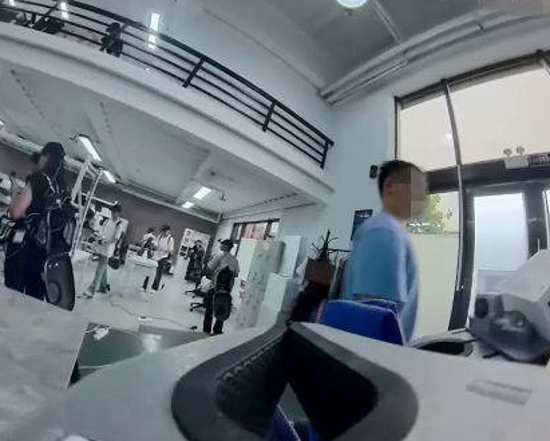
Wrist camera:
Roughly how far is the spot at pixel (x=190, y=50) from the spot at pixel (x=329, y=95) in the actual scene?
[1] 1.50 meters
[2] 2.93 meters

2

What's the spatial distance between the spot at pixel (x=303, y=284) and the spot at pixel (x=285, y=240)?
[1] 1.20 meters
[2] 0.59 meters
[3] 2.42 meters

1

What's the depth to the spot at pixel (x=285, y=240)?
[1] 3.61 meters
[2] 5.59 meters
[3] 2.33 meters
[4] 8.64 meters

1

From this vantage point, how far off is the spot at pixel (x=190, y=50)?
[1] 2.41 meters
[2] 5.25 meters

1

